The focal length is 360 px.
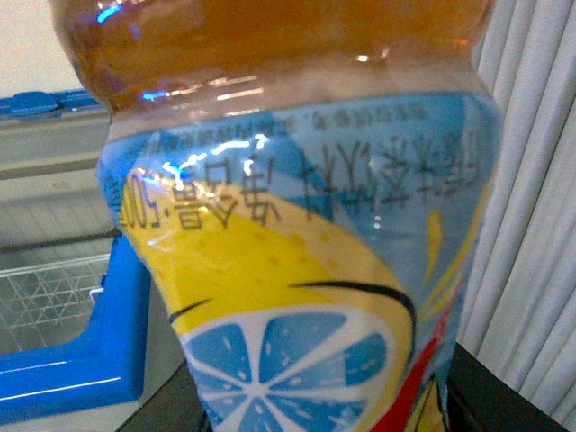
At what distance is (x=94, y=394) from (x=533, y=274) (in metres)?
0.417

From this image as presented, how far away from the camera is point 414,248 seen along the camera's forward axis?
0.060 meters

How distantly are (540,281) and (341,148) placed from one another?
412 mm

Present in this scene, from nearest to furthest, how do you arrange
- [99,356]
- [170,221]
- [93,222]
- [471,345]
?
[170,221]
[99,356]
[471,345]
[93,222]

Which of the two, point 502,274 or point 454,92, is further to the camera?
point 502,274

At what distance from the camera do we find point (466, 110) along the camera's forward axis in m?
0.061

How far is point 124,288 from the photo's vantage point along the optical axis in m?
0.291

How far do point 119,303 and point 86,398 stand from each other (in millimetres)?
70

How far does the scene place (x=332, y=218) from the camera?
5.6 centimetres

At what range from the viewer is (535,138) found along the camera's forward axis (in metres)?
0.335

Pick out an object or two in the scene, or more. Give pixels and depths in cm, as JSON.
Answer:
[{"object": "yellow-and-blue lemon label", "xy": [297, 244], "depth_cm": 5.6}]

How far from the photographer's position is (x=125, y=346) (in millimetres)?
254

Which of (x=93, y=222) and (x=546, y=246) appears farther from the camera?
(x=93, y=222)

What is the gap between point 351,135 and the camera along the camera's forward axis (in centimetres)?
5.5

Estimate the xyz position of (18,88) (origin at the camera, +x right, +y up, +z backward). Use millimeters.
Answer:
(-517, 252, -680)

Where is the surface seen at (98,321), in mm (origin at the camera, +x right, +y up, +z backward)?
(-144, -77, -271)

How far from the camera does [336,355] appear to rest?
0.187 ft

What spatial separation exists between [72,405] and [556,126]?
443 mm
